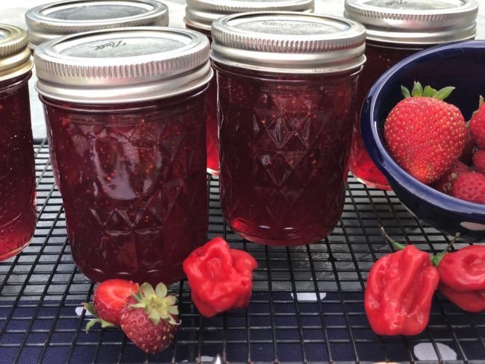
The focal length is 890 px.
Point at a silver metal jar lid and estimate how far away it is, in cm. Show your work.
Position in the image: (123, 64)
Edge pixels: (36, 71), (208, 58)
Apparent size = √((208 - 36)² + (71 - 58)²) = 172 px
Real size ≈ 6.9 cm
Distance = focal length × real size / apparent size = 890 × 6.9 / 172 = 35.7 cm
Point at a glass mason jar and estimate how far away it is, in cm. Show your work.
Position in the image: (129, 148)
Edge pixels: (118, 29), (140, 282)
Apparent size = √((140 - 118)² + (282 - 29)²) = 254 px
Real size ≈ 10.7 cm
Distance = focal length × real size / apparent size = 890 × 10.7 / 254 = 37.5 cm
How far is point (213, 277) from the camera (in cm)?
38.0
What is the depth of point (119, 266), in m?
0.394
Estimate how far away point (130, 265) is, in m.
0.393
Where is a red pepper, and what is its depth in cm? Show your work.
Position in the image: (401, 292)
Edge pixels: (387, 334), (414, 247)
Apparent size = √((414 - 387)² + (334 - 247)²) = 91 px
Real size ≈ 3.8 cm
Distance = focal length × real size / apparent size = 890 × 3.8 / 91 = 37.2 cm
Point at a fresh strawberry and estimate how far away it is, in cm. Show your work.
Position in the image: (425, 133)
Edge pixels: (418, 82), (429, 183)
Apparent size = √((429 - 418)² + (183 - 82)²) = 102 px
Real size ≈ 4.7 cm
Distance = focal length × real size / apparent size = 890 × 4.7 / 102 = 41.0 cm
